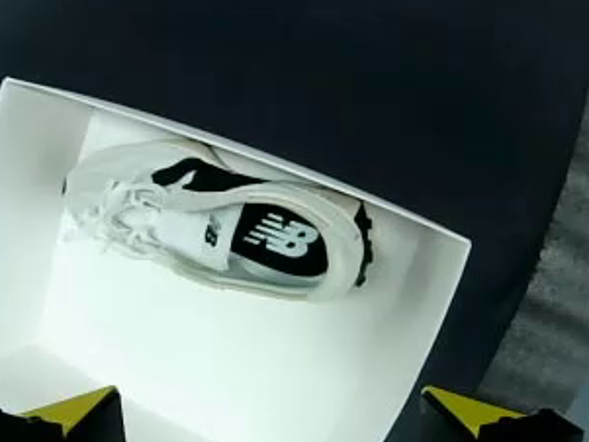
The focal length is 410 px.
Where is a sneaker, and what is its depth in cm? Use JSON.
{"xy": [161, 200], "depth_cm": 31.6}
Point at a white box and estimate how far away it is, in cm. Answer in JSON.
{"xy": [261, 399], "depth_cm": 40.1}
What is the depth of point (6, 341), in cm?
39.5
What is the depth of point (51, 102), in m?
0.343
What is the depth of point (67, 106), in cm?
36.7
